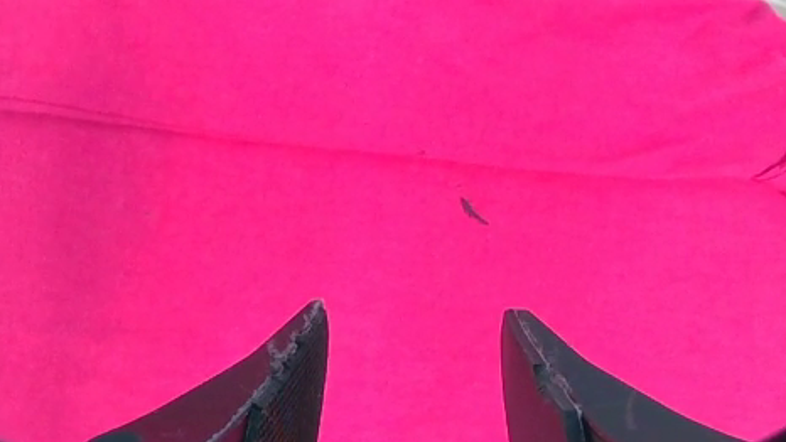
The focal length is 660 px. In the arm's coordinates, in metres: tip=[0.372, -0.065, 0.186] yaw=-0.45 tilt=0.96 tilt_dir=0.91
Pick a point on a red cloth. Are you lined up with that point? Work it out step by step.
Red cloth: at (208, 95)
Spot straight below the gripper: (316, 298)
Gap right in the picture ≈ -0.050 m
Gap up in the picture ≈ 0.091 m
Picture right, in the arm's axes = (cos(yaw), sin(yaw)) = (cos(-0.45), sin(-0.45)) = (0.900, -0.435)
Picture up, in the arm's axes = (-sin(yaw), cos(yaw)) = (0.435, 0.900)
Move = gap right * picture right + gap up * picture up = -0.050 * (0.900, -0.435) + 0.091 * (0.435, 0.900) = (-0.005, 0.104) m
Target = tip + move = (0.372, -0.065) + (-0.005, 0.104) = (0.367, 0.039) m
Length of the move = sqrt((-0.005)^2 + 0.104^2) = 0.104 m
Lined up (within 0.02 m)? 0.104 >= 0.02, so no
